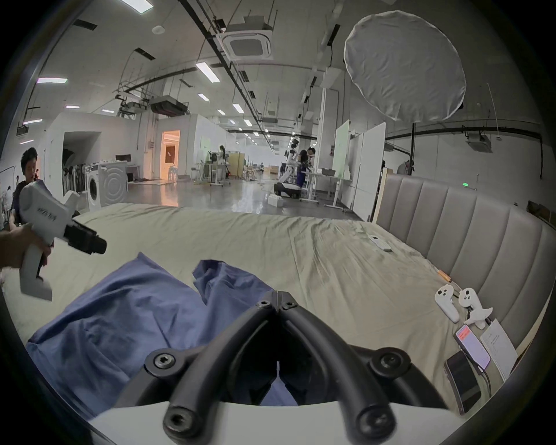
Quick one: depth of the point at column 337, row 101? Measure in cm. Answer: 468.2
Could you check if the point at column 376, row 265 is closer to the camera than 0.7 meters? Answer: yep
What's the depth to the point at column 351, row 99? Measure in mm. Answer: 5030
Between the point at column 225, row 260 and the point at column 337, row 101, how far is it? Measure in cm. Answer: 662.6
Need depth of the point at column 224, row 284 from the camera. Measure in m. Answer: 0.314
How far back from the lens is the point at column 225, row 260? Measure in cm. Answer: 45.5
